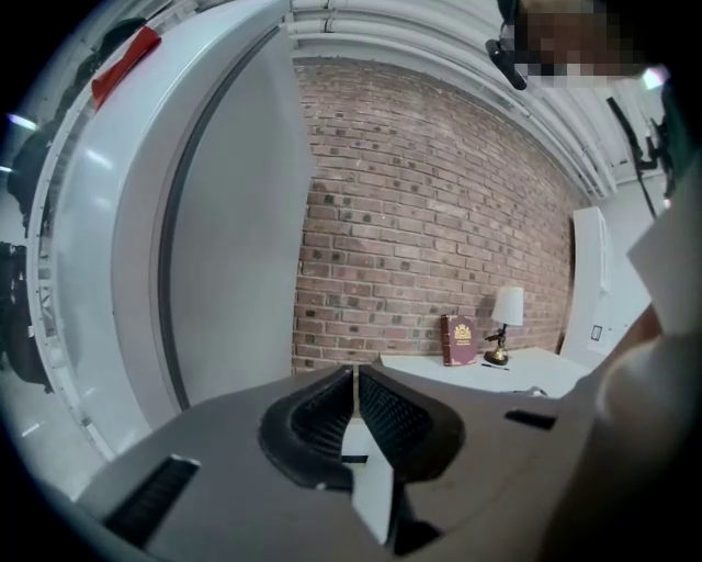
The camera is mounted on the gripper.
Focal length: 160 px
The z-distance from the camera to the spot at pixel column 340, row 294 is 662 mm.
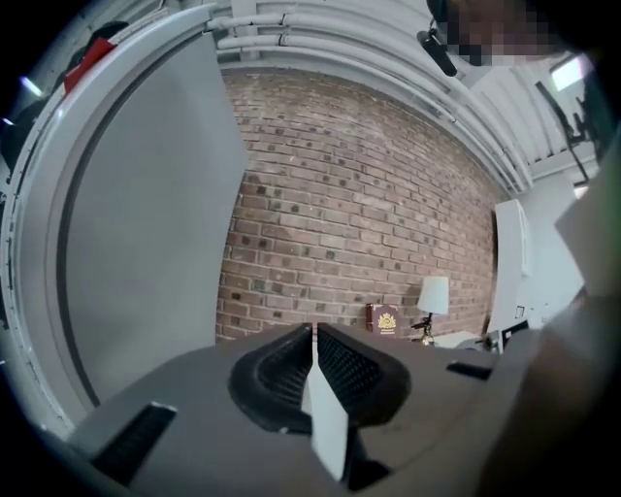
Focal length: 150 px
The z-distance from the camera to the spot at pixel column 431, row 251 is 714 mm.
